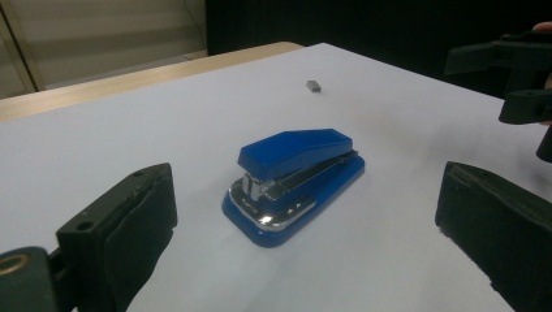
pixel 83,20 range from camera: 47.4 in
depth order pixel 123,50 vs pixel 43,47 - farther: pixel 123,50
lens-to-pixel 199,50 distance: 68.9 in
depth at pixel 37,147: 9.5 in
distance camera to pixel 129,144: 10.2 in
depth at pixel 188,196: 8.5 in
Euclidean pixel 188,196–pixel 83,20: 54.7 in
